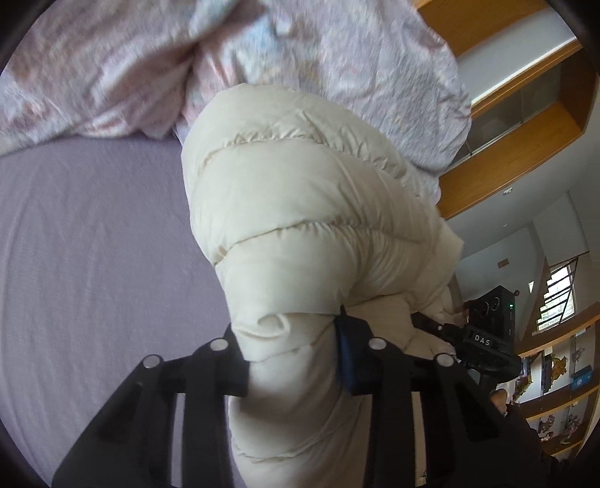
Is the gap between the camera and the point at (110,315) smaller than 0.27m?
Yes.
Checking: how far is the point at (256,399) from my camera right now in m? Answer in a sentence.
Judging by eye, the point at (256,399) is 0.070m from the camera.
What is the distance between the point at (143,318) and the point at (333,304), measured point to point in m? Tell me briefly.
The point at (143,318) and the point at (333,304) are 0.144m apart.
is the camera less than 0.06m away from the point at (313,333)
No.
Is the point at (333,304) in excess of 0.06m from the lens?
Yes.
